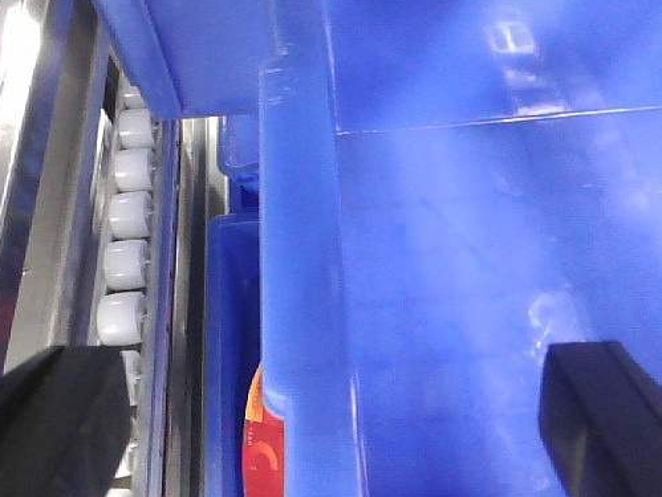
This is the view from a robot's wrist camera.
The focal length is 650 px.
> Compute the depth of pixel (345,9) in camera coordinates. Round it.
Looks like 0.31 metres.
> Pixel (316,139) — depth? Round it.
I'd say 0.18 metres.
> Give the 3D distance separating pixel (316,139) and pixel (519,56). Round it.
Around 0.22 metres.
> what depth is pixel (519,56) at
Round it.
About 0.36 metres from the camera.
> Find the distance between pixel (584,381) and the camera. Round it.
0.10 metres.
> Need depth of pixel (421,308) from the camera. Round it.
It's about 0.34 metres away.
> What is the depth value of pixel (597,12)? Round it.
Its depth is about 0.33 metres.
